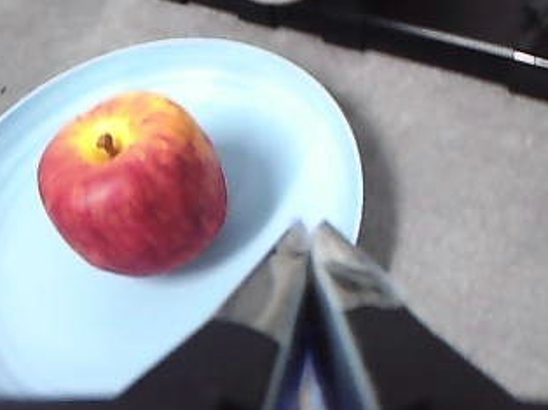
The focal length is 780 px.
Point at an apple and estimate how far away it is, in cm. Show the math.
Location: (131, 185)
Endpoints: (86, 113), (185, 263)
Span in the image = sqrt((185 - 86)**2 + (263 - 113)**2) = 180 px
Real span ~ 7.3 cm
Distance from the camera = focal length * real span / span in the image = 780 * 7.3 / 180 = 31.6 cm
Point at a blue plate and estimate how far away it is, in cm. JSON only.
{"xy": [11, 314], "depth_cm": 34.2}
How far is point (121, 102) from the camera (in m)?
0.323
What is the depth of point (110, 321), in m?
0.332
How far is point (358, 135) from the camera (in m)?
0.376
